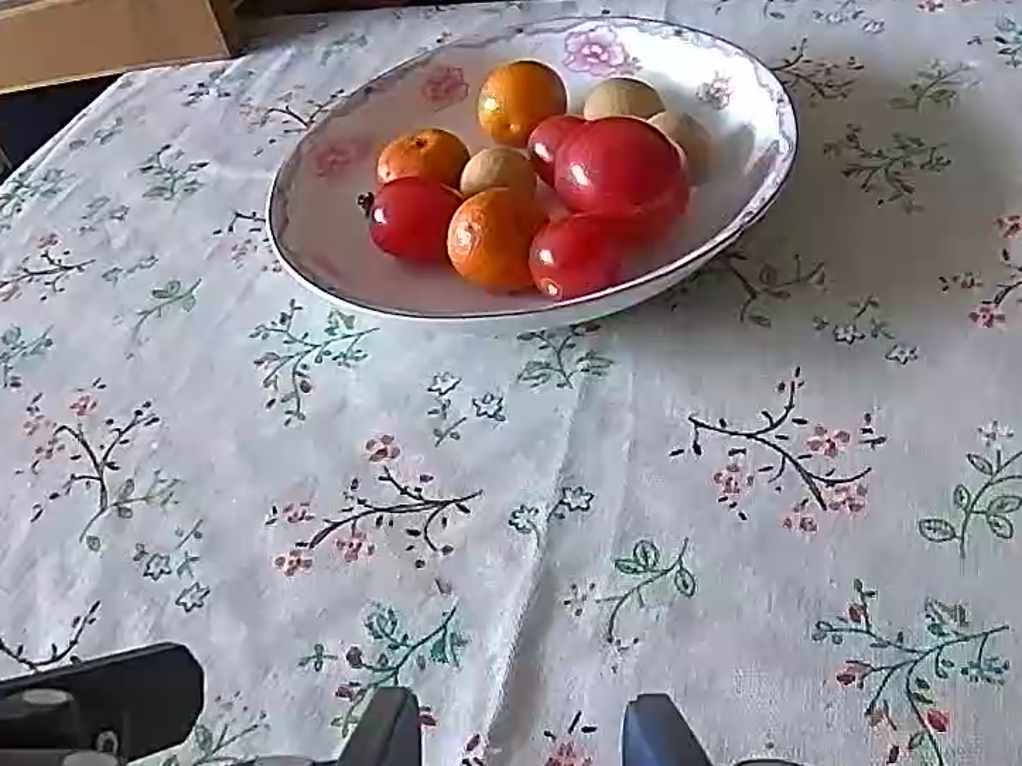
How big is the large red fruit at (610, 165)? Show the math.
Actual span ≈ 4.0 cm
Opposite edges: (577, 135), (672, 220)
Span in the image = √((672 − 577)² + (220 − 135)²) = 127 px
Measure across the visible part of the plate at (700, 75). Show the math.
Actual span ≈ 17.8 cm
Opposite edges: (268, 220), (795, 132)
Span in the image = √((795 − 268)² + (220 − 132)²) = 534 px
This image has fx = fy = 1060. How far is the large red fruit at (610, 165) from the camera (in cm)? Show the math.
Depth = focal length × actual span ÷ span in the image = 1060 × 4.0 ÷ 127 = 33.4 cm
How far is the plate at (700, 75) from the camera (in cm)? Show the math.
Depth = focal length × actual span ÷ span in the image = 1060 × 17.8 ÷ 534 = 35.3 cm
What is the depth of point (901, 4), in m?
0.41
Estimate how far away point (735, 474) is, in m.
0.28
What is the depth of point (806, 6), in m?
0.43
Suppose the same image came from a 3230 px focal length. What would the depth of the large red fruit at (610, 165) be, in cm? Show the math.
Depth = focal length × actual span ÷ span in the image = 3230 × 4.0 ÷ 127 = 101.7 cm
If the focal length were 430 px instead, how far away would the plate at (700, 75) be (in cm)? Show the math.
Depth = focal length × actual span ÷ span in the image = 430 × 17.8 ÷ 534 = 14.3 cm
